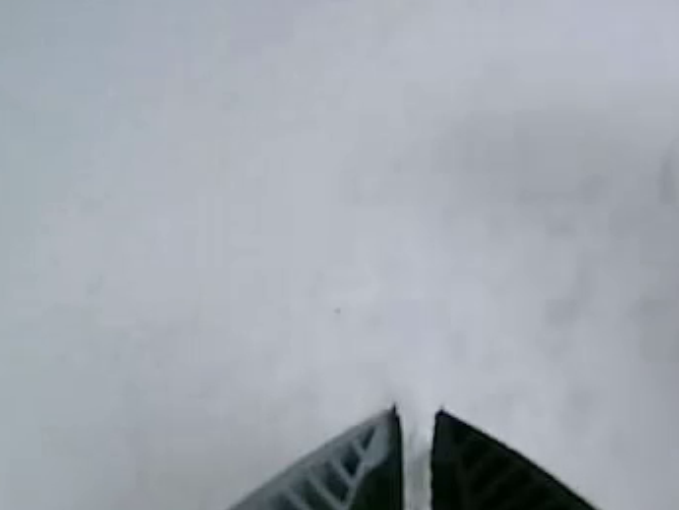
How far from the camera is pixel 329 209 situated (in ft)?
0.77

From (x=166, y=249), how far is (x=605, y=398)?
121mm

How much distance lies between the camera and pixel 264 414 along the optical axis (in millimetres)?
214

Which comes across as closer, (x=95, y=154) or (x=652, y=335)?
(x=652, y=335)

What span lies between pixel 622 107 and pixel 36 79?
0.584 feet

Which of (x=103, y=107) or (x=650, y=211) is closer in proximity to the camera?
(x=650, y=211)

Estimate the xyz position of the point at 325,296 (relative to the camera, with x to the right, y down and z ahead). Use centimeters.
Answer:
(-0.3, 1.0, 22.4)

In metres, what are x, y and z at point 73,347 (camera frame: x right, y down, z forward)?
(-0.067, 0.024, 0.238)

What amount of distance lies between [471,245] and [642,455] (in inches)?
2.56

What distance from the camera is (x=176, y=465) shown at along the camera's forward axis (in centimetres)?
21.4

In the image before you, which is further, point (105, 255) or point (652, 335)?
point (105, 255)

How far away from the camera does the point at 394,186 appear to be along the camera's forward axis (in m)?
0.23

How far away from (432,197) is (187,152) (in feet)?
0.24

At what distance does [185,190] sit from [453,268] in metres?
0.08

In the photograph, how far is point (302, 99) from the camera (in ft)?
0.84

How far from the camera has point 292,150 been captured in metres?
0.25

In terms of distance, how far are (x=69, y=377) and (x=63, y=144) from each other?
2.95 inches

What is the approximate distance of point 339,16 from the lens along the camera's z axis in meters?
0.27

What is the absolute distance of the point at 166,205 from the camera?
0.823 feet

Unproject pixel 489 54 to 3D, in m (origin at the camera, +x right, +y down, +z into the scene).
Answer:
(0.041, -0.056, 0.245)

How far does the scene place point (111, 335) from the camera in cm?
23.6
